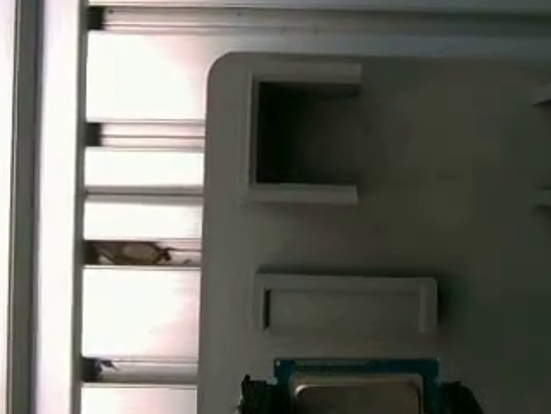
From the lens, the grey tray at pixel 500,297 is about 22.4 cm away.
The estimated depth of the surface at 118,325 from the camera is 23.8 cm.
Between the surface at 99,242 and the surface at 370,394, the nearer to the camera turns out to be the surface at 370,394.
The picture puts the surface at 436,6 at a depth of 22.6 cm.
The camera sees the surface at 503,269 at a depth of 22.4 cm.
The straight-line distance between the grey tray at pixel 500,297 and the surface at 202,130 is 11.4 cm.
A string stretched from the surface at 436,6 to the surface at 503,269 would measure 9.2 cm.
